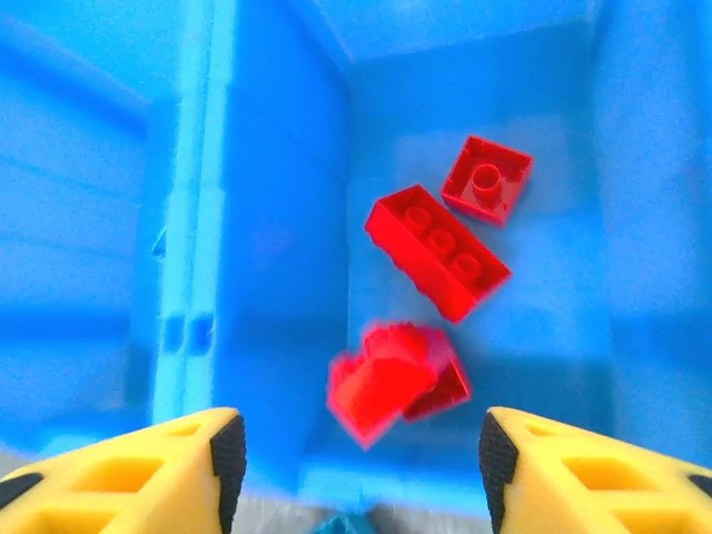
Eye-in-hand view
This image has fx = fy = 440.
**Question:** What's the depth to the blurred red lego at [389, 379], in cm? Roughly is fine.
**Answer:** Depth: 13cm.

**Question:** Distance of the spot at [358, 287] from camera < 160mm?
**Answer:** no

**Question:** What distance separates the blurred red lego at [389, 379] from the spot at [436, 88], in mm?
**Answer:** The distance is about 170mm.

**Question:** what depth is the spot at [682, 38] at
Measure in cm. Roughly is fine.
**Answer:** 11cm from the camera.

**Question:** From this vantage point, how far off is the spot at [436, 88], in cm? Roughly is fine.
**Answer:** It's about 24cm away.

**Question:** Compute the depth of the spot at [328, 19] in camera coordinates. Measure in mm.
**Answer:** Somewhere near 218mm.

